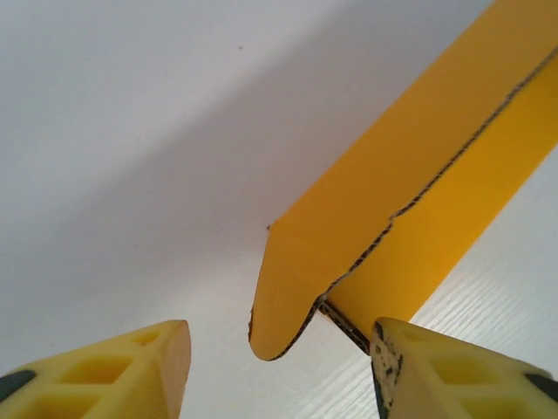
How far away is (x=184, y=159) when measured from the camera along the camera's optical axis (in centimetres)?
21.3

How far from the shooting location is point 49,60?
8.44 inches

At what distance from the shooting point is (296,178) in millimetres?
217

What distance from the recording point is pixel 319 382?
0.202 metres

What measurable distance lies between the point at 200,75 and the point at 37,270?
0.154 meters

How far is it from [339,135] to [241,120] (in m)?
0.064

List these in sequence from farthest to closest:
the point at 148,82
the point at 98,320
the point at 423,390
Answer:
the point at 148,82, the point at 98,320, the point at 423,390

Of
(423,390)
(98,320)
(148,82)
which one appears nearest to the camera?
(423,390)

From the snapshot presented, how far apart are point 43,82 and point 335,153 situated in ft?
0.622

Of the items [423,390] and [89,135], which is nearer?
[423,390]

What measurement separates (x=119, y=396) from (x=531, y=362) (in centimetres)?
25.0

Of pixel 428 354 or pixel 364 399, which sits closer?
pixel 428 354

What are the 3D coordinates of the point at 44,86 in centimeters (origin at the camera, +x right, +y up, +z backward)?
(-14.5, 7.7, -21.2)

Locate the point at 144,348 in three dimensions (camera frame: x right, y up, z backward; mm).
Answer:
(-29, -31, -76)

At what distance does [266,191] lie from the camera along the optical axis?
214 mm

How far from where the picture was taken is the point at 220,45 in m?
0.224

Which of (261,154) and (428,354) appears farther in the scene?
(261,154)

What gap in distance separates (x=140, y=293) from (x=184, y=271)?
2.8cm

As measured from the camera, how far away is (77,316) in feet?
0.645

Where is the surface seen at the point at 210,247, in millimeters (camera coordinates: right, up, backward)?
(-40, -23, -207)

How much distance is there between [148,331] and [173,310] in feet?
0.409

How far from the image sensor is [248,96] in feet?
0.726

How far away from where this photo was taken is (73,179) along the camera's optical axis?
0.677 ft
